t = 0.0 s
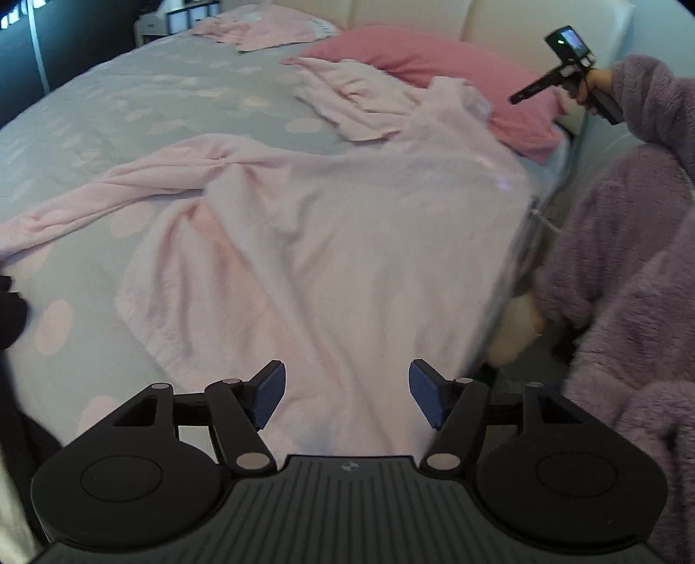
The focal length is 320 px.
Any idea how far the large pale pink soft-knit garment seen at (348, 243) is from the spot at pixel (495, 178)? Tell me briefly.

Estimated: 30.1 cm.

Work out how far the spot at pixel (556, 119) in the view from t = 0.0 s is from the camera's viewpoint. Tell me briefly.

68.6 cm or so.

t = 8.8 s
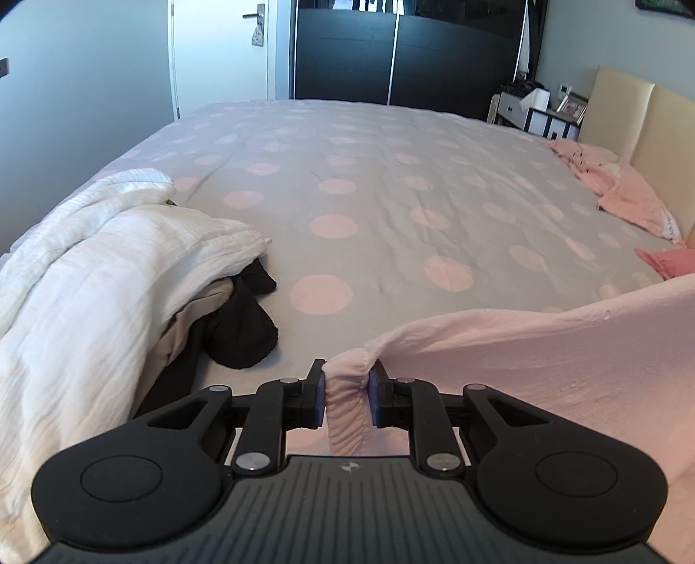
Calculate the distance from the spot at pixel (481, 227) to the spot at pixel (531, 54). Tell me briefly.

219.8 cm

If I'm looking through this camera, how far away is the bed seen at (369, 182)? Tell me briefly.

Close to 61.1 cm.

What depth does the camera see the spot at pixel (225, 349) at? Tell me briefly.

Around 27.3 cm.

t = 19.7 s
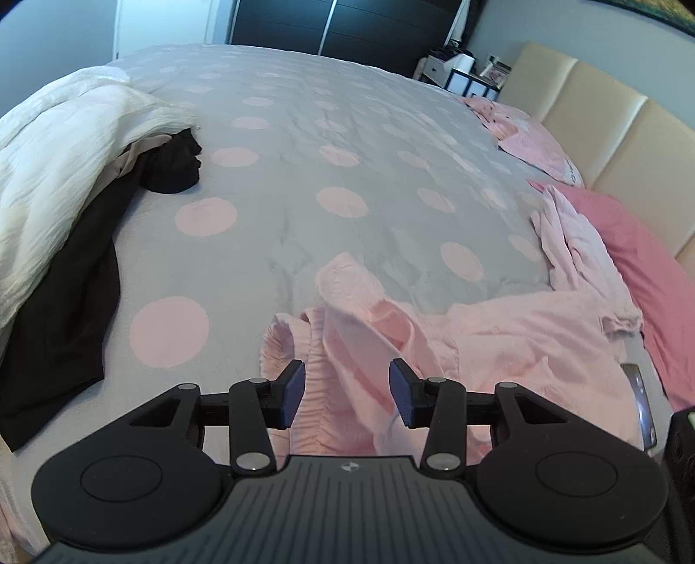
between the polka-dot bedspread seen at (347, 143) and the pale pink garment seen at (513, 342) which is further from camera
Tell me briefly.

The more distant is the polka-dot bedspread.

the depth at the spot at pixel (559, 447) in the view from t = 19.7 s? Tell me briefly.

5.4 cm from the camera.

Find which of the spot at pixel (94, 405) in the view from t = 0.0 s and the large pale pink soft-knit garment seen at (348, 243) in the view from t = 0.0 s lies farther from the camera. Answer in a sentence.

My answer is the large pale pink soft-knit garment seen at (348, 243) in the view from t = 0.0 s.

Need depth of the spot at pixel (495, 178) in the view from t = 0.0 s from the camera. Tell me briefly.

The depth is 48.0 cm.

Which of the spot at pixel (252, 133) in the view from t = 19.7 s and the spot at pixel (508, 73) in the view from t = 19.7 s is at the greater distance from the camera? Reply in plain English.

Probably the spot at pixel (508, 73) in the view from t = 19.7 s.

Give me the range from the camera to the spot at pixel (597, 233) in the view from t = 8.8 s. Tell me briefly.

I'd say 59.4 cm.

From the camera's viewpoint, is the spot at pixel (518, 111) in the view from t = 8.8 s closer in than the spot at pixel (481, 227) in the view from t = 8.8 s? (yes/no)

no

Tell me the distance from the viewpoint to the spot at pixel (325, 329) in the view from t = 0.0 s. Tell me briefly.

It's about 30.2 cm away.

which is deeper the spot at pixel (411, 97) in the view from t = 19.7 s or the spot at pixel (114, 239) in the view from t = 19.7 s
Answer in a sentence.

The spot at pixel (411, 97) in the view from t = 19.7 s is deeper.

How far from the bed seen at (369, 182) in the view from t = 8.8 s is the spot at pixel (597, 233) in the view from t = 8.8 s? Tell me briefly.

roughly 55.5 cm

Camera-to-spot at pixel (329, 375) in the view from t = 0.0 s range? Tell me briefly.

Its depth is about 27.5 cm.

